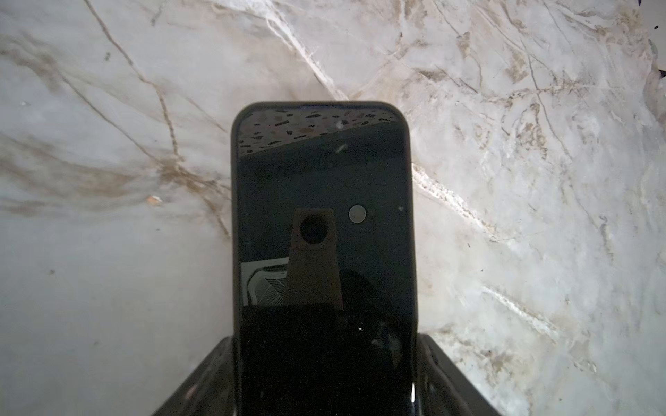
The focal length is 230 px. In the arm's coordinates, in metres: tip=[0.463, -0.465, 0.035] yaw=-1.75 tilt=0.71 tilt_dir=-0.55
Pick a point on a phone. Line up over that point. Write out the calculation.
Phone: at (329, 308)
Where the gripper would land: (314, 340)
Gap right in the picture ≈ -0.001 m
Gap up in the picture ≈ 0.017 m
Picture right, in the arm's axes = (cos(yaw), sin(yaw)) = (cos(-1.75), sin(-1.75)) = (-0.178, -0.984)
Picture up, in the arm's axes = (-sin(yaw), cos(yaw)) = (0.984, -0.178)
Move = gap right × picture right + gap up × picture up = -0.001 × (-0.178, -0.984) + 0.017 × (0.984, -0.178) = (0.017, -0.002) m
Goal = tip + move = (0.463, -0.465) + (0.017, -0.002) = (0.480, -0.467) m
Distance to move = √(0.017² + (-0.002)²) = 0.017 m
Lined up before the move (within 0.02 m)? 0.017 < 0.02, so yes
